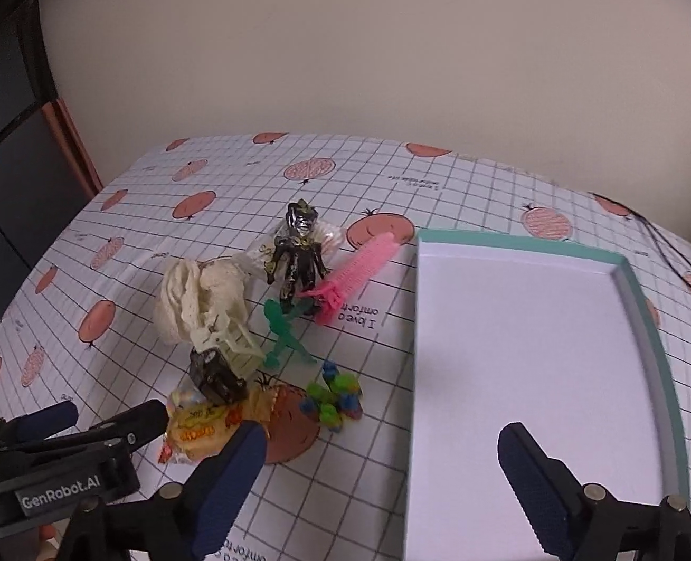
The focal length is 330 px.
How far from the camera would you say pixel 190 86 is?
61.8cm

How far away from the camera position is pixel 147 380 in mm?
257

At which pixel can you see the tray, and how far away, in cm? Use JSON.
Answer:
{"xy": [654, 343], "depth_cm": 18.8}

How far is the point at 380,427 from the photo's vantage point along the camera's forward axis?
20.8cm

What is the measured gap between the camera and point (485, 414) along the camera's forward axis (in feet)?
0.66

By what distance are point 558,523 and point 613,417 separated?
20.8 cm

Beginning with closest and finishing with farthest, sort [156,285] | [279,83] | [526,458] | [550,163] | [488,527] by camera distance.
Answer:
[526,458], [488,527], [156,285], [550,163], [279,83]

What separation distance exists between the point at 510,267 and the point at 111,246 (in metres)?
0.56

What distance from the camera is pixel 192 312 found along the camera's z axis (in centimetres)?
25.9

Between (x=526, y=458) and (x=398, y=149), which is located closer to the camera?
(x=526, y=458)

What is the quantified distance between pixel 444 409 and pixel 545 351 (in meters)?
0.10

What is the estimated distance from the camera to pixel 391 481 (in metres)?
0.18

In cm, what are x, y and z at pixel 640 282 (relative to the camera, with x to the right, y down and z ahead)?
(33.4, -1.5, 25.9)

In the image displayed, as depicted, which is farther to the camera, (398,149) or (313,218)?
(398,149)

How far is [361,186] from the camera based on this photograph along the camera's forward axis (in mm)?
402

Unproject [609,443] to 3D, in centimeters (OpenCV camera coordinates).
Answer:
(20.2, 11.7, 16.3)

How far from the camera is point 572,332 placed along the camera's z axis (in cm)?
23.0

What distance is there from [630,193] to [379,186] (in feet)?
1.35
